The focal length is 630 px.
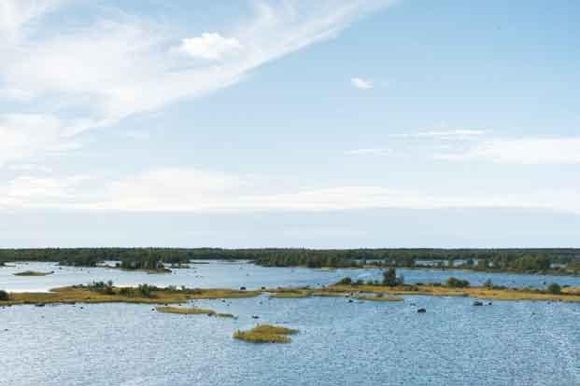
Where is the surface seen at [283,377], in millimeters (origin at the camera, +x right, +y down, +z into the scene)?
(-781, 22034, 75375)

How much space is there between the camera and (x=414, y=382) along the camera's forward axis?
74.2 metres

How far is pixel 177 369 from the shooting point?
7912 centimetres

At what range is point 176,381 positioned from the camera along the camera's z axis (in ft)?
238

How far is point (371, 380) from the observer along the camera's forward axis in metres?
74.6

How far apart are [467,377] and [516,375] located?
6.75m

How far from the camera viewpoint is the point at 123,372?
76875 mm

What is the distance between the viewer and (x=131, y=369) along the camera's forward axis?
7862 centimetres

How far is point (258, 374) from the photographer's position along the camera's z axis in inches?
3014

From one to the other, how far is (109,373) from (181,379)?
9384 mm

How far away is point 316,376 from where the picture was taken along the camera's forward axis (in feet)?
250

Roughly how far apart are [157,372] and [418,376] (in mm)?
32124

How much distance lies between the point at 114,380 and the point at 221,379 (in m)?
12.3

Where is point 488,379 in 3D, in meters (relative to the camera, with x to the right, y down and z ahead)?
(24.31, 22.77, 77.12)

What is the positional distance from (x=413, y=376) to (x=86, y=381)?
128 feet

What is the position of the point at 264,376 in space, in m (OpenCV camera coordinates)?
(-3.02, 21.98, 75.56)

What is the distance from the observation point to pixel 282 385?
7150 centimetres

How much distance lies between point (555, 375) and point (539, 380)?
4.82m
